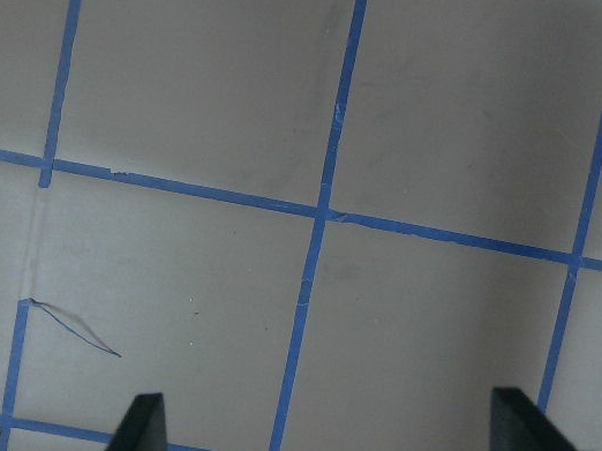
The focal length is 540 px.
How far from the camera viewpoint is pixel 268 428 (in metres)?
0.500

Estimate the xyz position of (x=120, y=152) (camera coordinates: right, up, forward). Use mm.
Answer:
(-158, 64, 464)

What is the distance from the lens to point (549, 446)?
0.117 metres

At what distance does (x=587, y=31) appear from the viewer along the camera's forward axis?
0.473 meters

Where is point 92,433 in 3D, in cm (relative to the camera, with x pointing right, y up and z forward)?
(-19.1, -19.1, 49.0)

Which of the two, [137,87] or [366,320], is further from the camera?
[366,320]

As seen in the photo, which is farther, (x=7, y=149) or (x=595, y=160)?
(x=595, y=160)

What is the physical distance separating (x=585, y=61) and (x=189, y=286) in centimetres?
40.4

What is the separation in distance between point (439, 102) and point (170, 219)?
0.260 metres

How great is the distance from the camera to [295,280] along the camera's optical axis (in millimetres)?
486

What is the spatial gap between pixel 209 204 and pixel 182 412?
0.193 metres

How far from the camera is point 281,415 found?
0.499 m

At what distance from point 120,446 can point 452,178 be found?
1.364 feet

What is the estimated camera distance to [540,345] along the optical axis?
50.7cm

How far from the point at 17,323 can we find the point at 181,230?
17.0 centimetres

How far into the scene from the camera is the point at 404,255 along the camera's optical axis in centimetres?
48.9

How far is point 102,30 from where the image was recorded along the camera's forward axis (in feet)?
1.477

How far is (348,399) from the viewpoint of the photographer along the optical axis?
1.647ft

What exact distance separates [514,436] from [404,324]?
1.210ft

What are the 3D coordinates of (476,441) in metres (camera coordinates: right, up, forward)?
(0.165, -0.203, 0.514)

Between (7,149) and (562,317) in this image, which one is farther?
(562,317)
